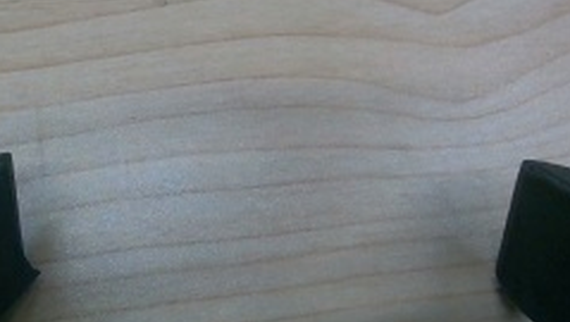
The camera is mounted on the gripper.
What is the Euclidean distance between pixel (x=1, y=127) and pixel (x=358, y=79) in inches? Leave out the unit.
3
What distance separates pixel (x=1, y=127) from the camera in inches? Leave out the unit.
4
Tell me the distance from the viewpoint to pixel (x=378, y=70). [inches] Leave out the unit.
5
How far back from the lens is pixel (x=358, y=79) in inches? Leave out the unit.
5
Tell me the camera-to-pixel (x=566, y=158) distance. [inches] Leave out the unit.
5
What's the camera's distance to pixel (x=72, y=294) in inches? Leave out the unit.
4
